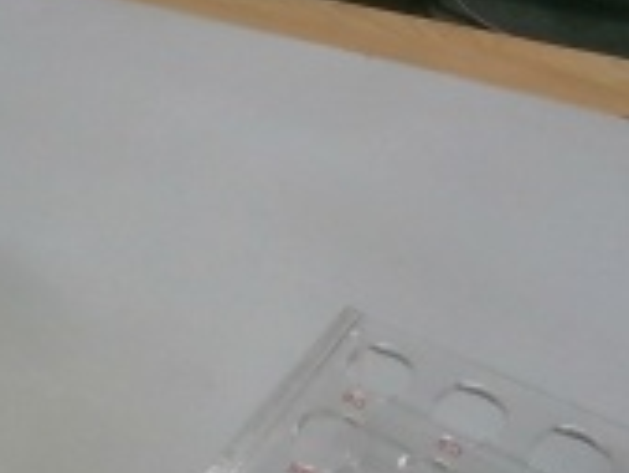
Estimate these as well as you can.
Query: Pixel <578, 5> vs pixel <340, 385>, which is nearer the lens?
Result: pixel <340, 385>
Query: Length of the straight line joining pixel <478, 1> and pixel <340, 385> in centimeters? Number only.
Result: 188.0
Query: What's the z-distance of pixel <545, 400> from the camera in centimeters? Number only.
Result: 20.0
